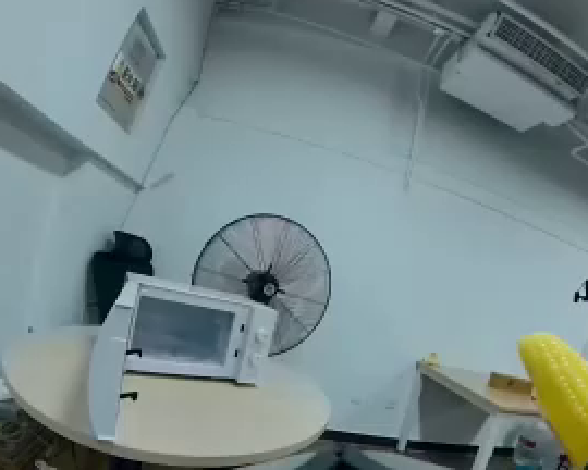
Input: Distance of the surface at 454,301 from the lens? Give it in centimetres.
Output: approx. 236.5 cm
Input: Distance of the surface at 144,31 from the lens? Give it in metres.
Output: approx. 1.654 m
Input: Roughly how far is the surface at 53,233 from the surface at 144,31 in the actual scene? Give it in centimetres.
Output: approx. 115.8 cm
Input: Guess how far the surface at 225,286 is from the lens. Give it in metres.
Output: approx. 1.693 m
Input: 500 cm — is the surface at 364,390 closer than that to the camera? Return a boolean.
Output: true
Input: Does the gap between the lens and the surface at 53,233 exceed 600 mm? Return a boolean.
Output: true
